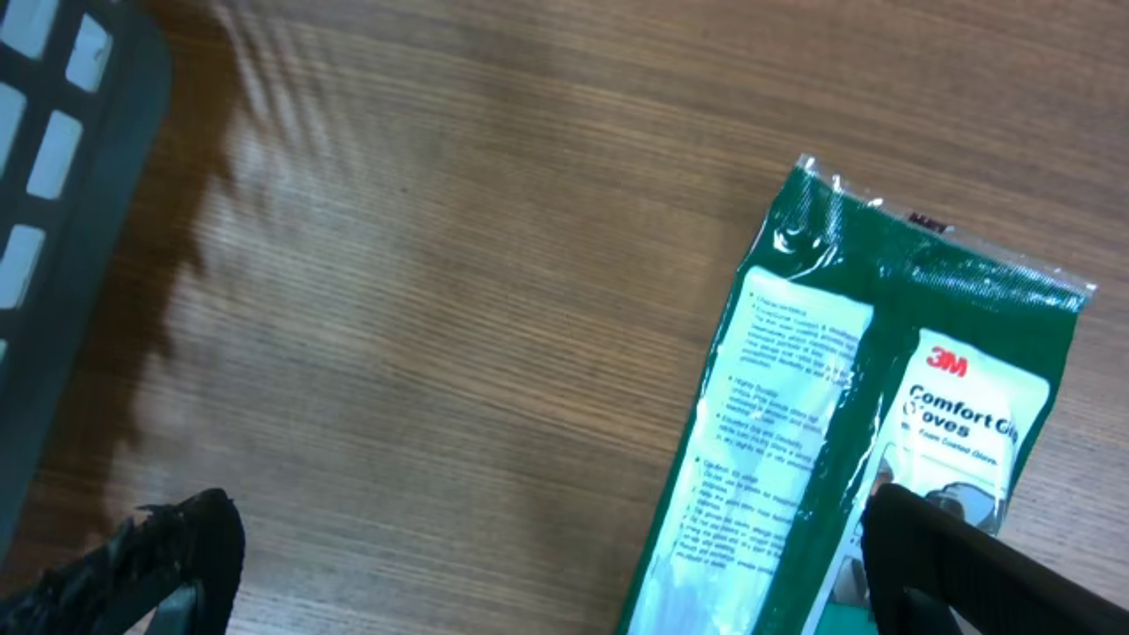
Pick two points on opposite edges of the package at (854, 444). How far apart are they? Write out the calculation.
True span ≈ 12.7 cm
Edge pixels: (699, 389), (1008, 499)
Span in pixels = sqrt((1008 - 699)^2 + (499 - 389)^2) = 328 px
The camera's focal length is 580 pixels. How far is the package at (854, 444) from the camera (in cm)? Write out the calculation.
Distance from the camera = focal length * true span / span in pixels = 580 * 12.7 / 328 = 22.5 cm
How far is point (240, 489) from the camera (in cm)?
22.5
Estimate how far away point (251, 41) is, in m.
0.233
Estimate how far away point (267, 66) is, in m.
0.233
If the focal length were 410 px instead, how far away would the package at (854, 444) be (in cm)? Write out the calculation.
Distance from the camera = focal length * true span / span in pixels = 410 * 12.7 / 328 = 15.9 cm
